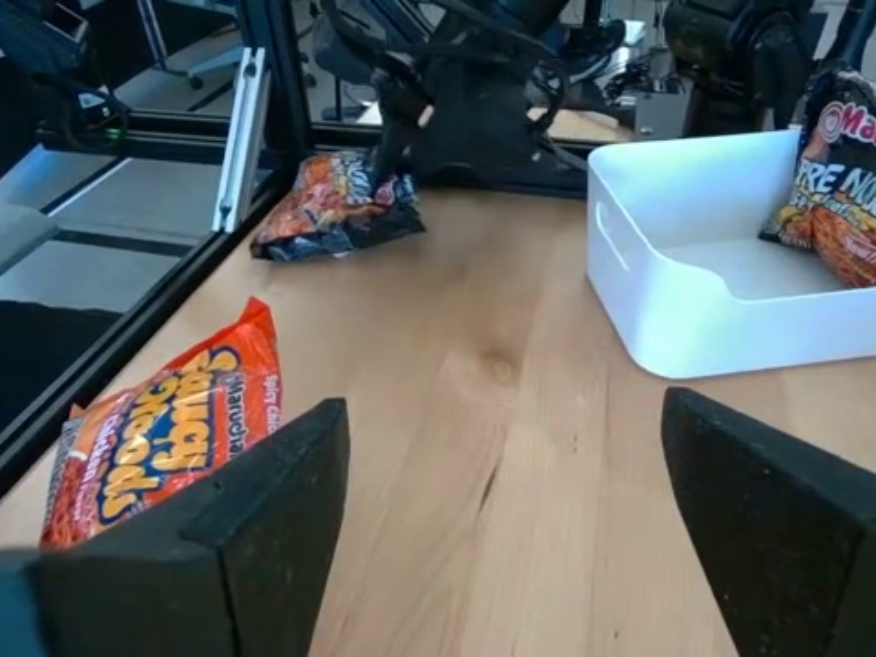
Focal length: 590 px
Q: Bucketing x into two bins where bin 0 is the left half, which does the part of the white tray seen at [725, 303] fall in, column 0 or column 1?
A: Column 1
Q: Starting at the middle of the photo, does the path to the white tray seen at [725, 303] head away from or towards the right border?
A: Towards
